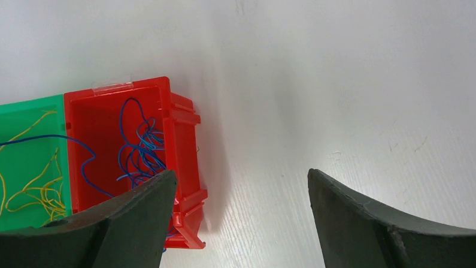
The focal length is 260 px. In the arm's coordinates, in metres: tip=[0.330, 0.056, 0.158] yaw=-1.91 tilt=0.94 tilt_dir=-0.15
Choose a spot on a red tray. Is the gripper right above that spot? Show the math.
Red tray: pixel (91, 105)
Spot straight below the gripper: (273, 163)
Gap right in the picture ≈ -0.184 m
Gap up in the picture ≈ 0.062 m
Picture right, in the arm's axes = (cos(yaw), sin(yaw)) = (cos(-1.91), sin(-1.91)) = (-0.333, -0.943)
Picture up, in the arm's axes = (-sin(yaw), cos(yaw)) = (0.943, -0.333)
Move = gap right × picture right + gap up × picture up = -0.184 × (-0.333, -0.943) + 0.062 × (0.943, -0.333) = (0.120, 0.153) m
Goal = tip + move = (0.330, 0.056) + (0.120, 0.153) = (0.450, 0.209) m
Distance to move = √(0.120² + 0.153²) = 0.194 m
Lined up (within 0.02 m)? 0.194 ≥ 0.02, so no
